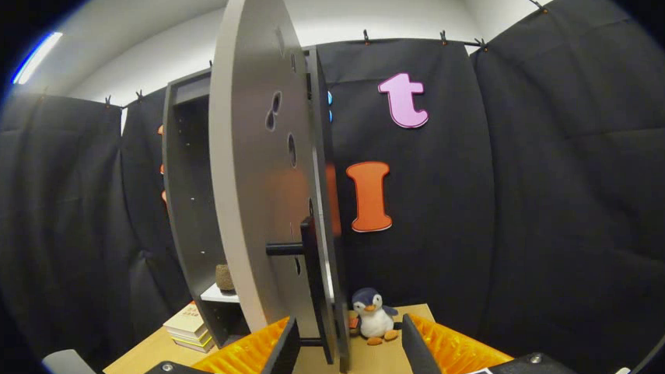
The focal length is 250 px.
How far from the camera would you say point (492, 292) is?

Looks like 855 mm.

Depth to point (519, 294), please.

It's roughly 726 mm from the lens.

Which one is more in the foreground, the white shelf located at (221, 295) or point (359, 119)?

Should be the white shelf located at (221, 295).

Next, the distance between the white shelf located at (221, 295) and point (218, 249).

Just about 183 mm.

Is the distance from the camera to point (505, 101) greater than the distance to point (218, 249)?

yes

